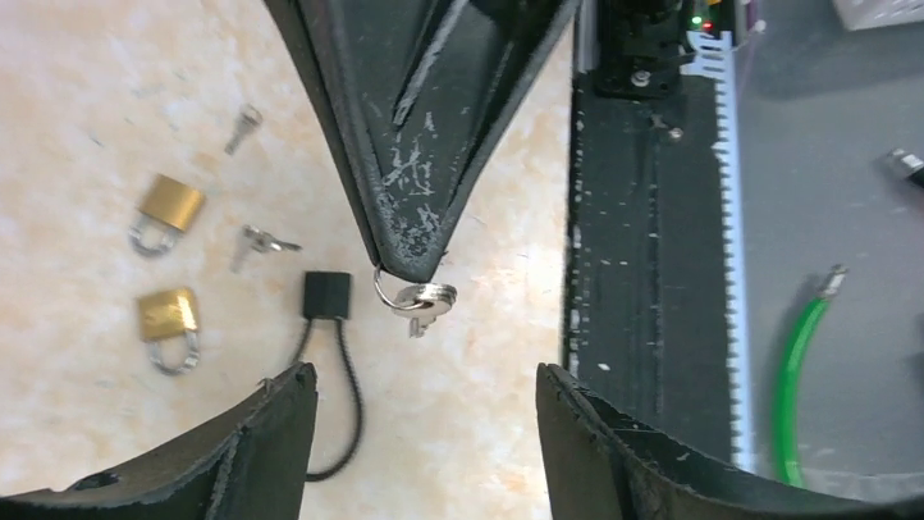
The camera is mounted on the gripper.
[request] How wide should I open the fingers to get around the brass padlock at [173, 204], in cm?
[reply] 3.7 centimeters
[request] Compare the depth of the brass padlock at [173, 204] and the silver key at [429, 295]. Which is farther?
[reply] the brass padlock
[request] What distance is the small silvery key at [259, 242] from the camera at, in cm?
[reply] 40.0 centimeters
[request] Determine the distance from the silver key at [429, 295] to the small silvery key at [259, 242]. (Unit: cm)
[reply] 29.6 centimeters
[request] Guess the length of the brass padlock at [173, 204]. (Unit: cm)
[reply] 5.8 centimeters
